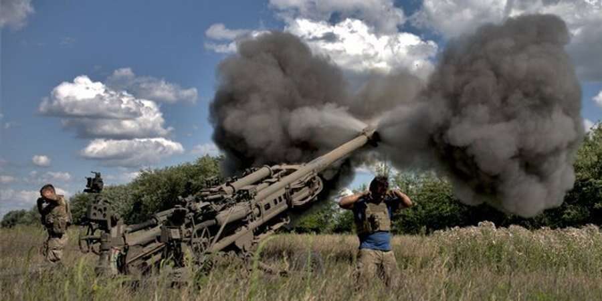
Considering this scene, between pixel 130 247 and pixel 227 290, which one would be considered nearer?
pixel 227 290

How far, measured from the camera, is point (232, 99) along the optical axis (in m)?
15.7

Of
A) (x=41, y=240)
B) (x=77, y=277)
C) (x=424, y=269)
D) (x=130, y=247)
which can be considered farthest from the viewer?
(x=41, y=240)

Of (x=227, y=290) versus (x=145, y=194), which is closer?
(x=227, y=290)

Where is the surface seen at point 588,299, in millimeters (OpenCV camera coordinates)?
(3456, 1786, 7430)

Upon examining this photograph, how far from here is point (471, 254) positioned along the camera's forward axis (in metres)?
12.7

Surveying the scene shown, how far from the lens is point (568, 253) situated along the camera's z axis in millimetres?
12352

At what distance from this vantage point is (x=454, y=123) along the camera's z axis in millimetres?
12781

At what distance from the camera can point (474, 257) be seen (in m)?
12.6

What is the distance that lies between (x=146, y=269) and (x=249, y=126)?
643 cm

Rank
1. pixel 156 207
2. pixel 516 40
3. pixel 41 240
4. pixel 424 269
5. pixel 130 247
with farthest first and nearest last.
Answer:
pixel 156 207
pixel 41 240
pixel 516 40
pixel 130 247
pixel 424 269

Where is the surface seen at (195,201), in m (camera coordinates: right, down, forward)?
(-1.72, 0.83, 10.09)

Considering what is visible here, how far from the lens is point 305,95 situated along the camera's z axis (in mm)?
15859

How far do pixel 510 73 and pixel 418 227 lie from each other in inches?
1214

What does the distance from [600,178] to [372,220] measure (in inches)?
1116

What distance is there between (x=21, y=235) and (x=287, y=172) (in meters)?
10.3

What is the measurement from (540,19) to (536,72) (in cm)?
150

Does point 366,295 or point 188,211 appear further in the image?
point 188,211

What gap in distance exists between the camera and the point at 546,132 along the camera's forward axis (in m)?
12.6

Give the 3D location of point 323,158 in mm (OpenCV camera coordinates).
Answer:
(470, 175, 12977)

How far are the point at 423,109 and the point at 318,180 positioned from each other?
270 centimetres

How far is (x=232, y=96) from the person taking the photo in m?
15.7

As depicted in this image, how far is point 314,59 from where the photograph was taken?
1642cm
